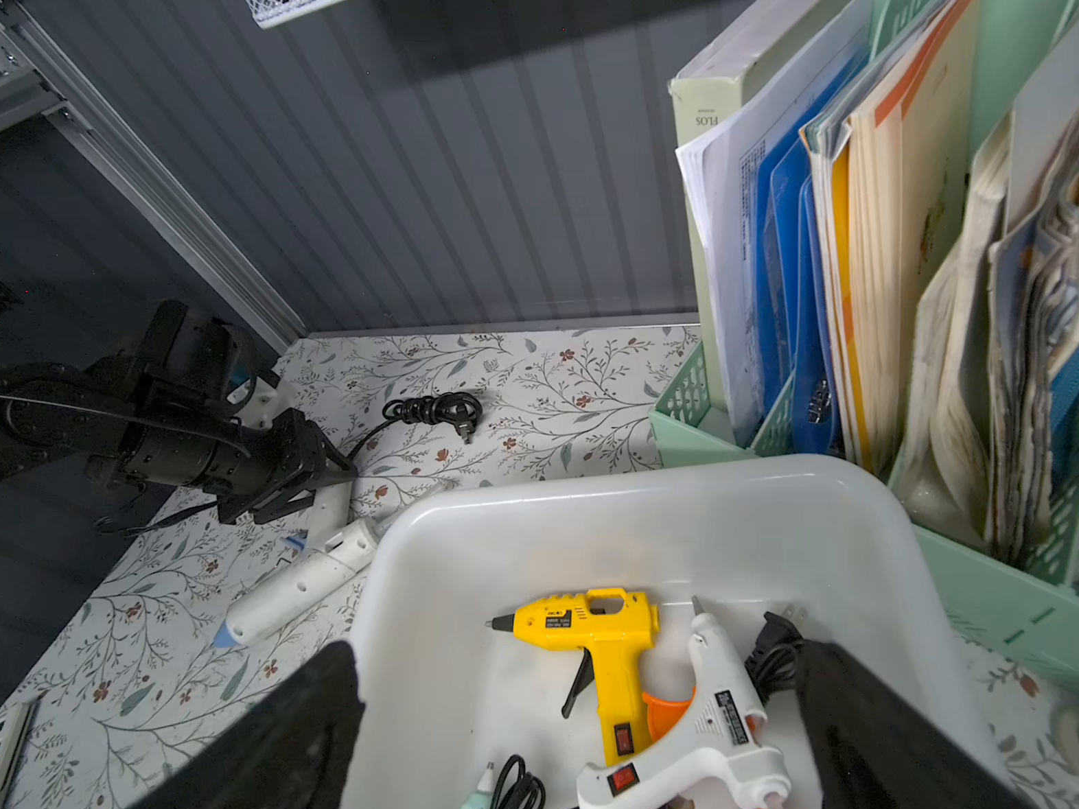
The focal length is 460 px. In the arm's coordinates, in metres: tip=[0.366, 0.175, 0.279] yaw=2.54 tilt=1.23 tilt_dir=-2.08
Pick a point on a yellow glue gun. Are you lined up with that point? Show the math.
Yellow glue gun: at (563, 622)
Going straight down, the gripper lands at: (704, 802)
Error right in the image: about -0.084 m
Error up in the image: about 0.095 m
Image right, in the arm's axes = (cos(yaw), sin(yaw)) = (cos(2.54), sin(2.54)) = (-0.824, 0.566)
Image up, in the arm's axes = (-sin(yaw), cos(yaw)) = (-0.566, -0.824)
Move = error right * image right + error up * image up = -0.084 * (-0.824, 0.566) + 0.095 * (-0.566, -0.824) = (0.015, -0.126) m
Target = tip + move = (0.366, 0.175) + (0.015, -0.126) = (0.381, 0.049) m
Length of the move = sqrt(0.015^2 + (-0.126)^2) = 0.127 m
Lined up (within 0.02 m)? 0.127 >= 0.02, so no
